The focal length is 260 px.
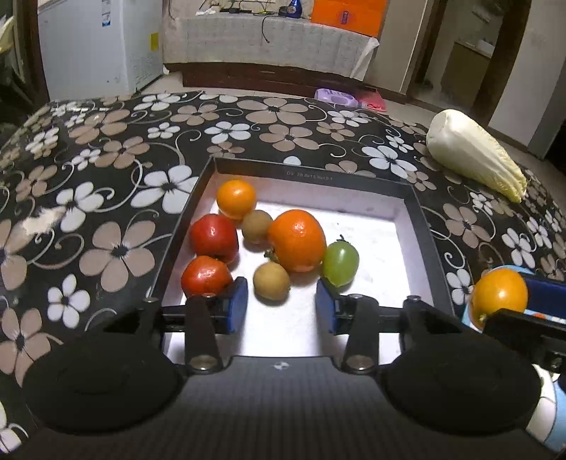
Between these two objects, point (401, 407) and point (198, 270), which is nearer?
point (401, 407)

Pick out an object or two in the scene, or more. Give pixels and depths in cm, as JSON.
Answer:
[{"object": "flowered cloth", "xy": [106, 159], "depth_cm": 25.4}, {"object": "napa cabbage", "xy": [474, 154], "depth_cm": 28.3}, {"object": "black-rimmed tray", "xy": [417, 212], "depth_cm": 19.4}]

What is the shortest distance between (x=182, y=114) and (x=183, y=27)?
1.42 m

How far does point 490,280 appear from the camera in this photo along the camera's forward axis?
0.293ft

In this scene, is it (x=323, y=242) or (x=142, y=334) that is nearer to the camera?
(x=142, y=334)

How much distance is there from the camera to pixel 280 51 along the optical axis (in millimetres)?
1340

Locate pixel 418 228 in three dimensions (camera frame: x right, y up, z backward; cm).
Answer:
(10.8, -0.5, -19.0)

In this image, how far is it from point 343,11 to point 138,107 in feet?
4.64

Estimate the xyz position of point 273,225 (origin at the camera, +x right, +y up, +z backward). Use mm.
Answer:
(-6, -2, -170)

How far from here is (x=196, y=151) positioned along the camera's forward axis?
10.96 inches

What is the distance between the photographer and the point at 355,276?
191 millimetres

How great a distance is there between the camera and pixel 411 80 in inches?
67.91

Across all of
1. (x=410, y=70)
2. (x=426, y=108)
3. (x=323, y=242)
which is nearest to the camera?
(x=323, y=242)

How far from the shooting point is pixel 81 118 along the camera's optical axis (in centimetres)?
32.1

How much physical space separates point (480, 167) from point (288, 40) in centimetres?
141.6

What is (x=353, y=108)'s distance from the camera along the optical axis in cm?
41.8

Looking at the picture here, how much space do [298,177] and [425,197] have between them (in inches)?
6.58

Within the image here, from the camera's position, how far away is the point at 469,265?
215 millimetres
